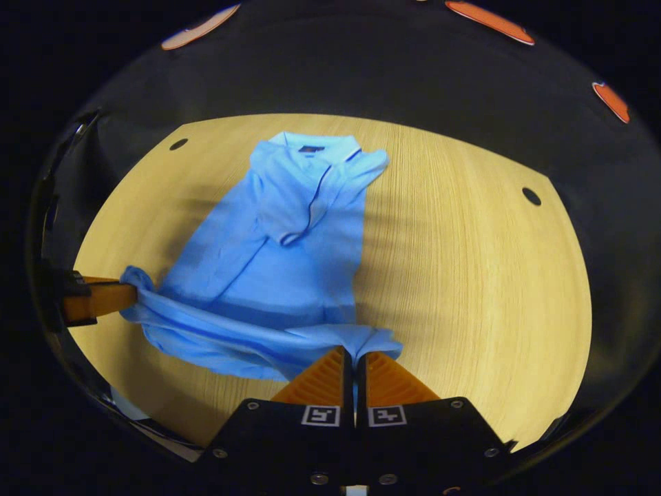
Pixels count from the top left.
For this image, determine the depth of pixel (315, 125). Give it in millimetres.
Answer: The camera is 408mm from pixel (315, 125).
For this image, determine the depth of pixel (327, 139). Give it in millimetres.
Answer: The camera is 358mm from pixel (327, 139).
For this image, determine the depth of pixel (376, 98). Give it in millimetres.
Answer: The camera is 360mm from pixel (376, 98).
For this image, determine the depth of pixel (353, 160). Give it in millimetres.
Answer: The camera is 310mm from pixel (353, 160).
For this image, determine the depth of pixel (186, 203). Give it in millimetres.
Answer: The camera is 297mm from pixel (186, 203).
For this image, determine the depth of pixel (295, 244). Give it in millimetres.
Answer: The camera is 244mm from pixel (295, 244).
